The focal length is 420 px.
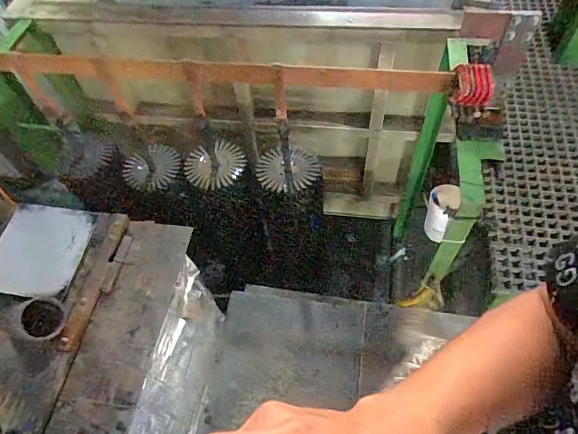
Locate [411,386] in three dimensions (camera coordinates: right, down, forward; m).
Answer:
(0.089, 0.124, 0.310)

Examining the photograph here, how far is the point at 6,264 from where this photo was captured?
41.05 inches

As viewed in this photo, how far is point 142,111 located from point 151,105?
0.160 feet

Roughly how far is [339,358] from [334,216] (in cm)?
112.7

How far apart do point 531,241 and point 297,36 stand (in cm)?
104.4

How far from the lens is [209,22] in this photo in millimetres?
1380

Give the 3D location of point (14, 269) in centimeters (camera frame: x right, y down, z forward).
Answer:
(-68.2, 13.1, 104.8)

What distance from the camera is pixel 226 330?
1.502 m

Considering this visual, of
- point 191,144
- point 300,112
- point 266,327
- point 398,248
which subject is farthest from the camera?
point 398,248

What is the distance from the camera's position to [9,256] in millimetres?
1045

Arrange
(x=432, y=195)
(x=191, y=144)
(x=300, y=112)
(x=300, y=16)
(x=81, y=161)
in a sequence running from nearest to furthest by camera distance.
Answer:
(x=432, y=195)
(x=300, y=16)
(x=81, y=161)
(x=300, y=112)
(x=191, y=144)

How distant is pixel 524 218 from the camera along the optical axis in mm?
1451

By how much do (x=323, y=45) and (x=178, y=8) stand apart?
0.499 m

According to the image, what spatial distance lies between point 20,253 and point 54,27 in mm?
945

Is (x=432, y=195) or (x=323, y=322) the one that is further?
(x=323, y=322)

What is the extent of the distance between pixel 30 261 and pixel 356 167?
149.1 cm

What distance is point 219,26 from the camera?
141.9cm

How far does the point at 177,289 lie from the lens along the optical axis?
1.076m

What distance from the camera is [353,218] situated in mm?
2489

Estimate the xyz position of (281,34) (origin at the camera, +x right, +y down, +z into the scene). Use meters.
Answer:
(-0.024, -0.615, 1.426)

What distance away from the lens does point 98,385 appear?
0.918 meters

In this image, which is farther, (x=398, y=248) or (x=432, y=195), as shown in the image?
(x=398, y=248)

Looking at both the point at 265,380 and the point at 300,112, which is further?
the point at 300,112
